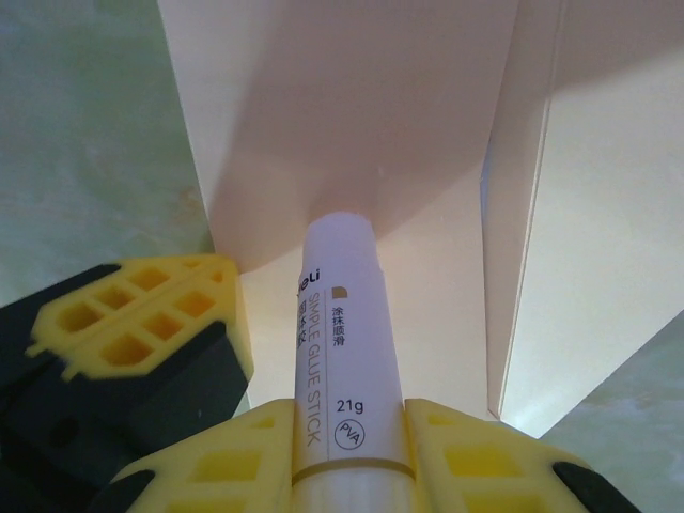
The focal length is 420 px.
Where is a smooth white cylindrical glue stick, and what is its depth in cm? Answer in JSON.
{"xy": [350, 462], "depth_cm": 7.5}
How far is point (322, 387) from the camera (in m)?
0.09
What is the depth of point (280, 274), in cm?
15.2
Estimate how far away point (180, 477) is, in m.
0.06
